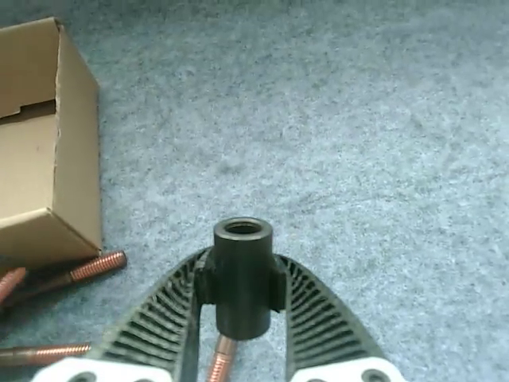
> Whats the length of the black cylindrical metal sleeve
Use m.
0.039
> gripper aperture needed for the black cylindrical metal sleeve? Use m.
0.017
